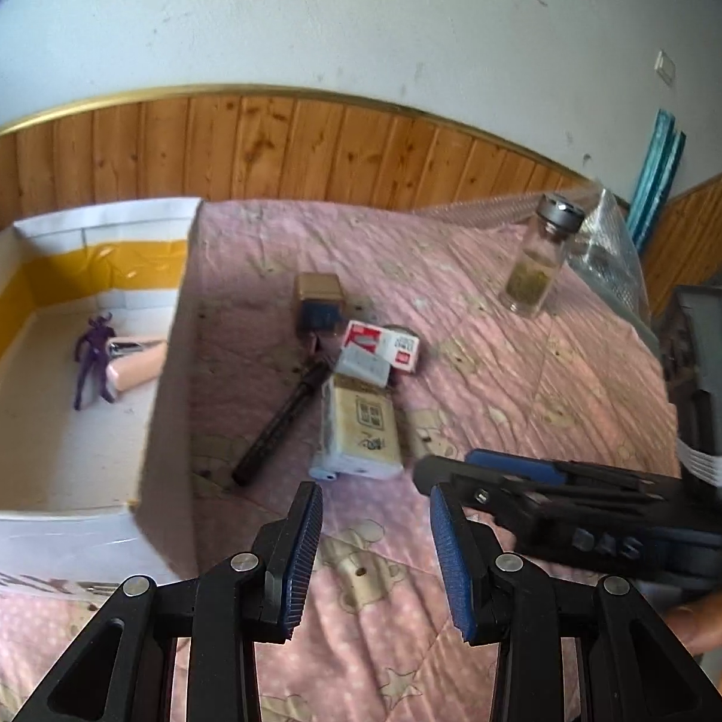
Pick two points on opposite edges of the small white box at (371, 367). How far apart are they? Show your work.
Real size ≈ 4.7 cm
Opposite edges: (339, 356), (389, 374)
Size in pixels = √((389 - 339)² + (374 - 356)²) = 53 px
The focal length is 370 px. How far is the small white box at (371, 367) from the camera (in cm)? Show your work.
Depth = focal length × real size / size in pixels = 370 × 4.7 / 53 = 32.8 cm
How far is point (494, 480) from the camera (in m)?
0.137
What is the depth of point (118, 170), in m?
0.444
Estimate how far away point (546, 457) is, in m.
0.321
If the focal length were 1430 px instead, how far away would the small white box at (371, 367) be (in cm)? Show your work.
Depth = focal length × real size / size in pixels = 1430 × 4.7 / 53 = 126.8 cm
